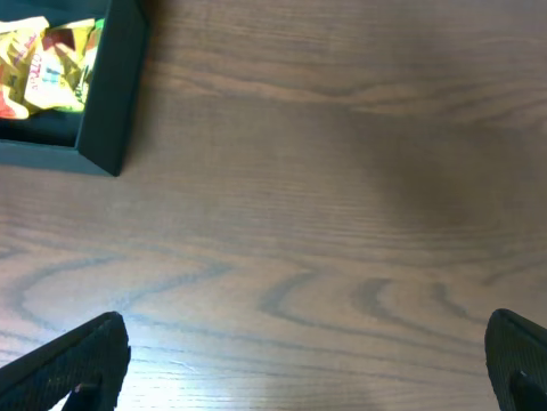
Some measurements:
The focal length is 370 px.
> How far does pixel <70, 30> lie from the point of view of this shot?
38.4 centimeters.
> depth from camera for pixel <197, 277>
36.3 centimeters.
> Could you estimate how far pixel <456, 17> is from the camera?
43.2 centimeters.
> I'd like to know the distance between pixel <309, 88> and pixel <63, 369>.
37.6 centimeters.
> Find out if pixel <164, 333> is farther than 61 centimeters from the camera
No.
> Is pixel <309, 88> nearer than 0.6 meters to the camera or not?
Yes.
